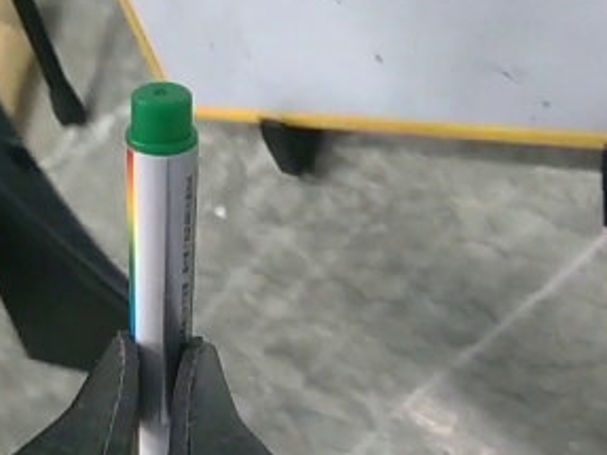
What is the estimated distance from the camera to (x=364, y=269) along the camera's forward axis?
0.359 metres

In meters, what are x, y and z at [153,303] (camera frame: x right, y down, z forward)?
(-0.024, 0.012, 0.130)

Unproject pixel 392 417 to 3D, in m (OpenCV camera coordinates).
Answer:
(0.035, 0.076, 0.338)

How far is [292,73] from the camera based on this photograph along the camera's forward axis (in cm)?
34.9

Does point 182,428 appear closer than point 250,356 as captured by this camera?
Yes

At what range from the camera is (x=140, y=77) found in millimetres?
481

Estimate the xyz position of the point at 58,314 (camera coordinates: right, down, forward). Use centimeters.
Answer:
(-6.8, 2.4, 22.2)

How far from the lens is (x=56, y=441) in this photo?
9.4 centimetres

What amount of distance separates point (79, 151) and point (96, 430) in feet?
1.425

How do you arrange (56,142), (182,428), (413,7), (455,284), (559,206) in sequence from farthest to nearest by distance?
1. (56,142)
2. (455,284)
3. (559,206)
4. (413,7)
5. (182,428)

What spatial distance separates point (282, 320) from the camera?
0.383m

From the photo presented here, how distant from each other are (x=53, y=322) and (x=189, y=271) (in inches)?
4.30

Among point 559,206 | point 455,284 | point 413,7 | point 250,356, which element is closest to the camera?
point 413,7

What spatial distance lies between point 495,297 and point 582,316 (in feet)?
0.107

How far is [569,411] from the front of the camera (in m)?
0.296

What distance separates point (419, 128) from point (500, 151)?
3.2 cm

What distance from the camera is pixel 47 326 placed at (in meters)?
0.228

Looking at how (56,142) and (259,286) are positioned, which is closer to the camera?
(259,286)

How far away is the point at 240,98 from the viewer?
0.380 metres

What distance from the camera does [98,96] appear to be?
0.505 meters

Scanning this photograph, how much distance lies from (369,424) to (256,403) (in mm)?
62

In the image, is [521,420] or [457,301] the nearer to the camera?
[521,420]

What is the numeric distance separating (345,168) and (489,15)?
11.5 cm
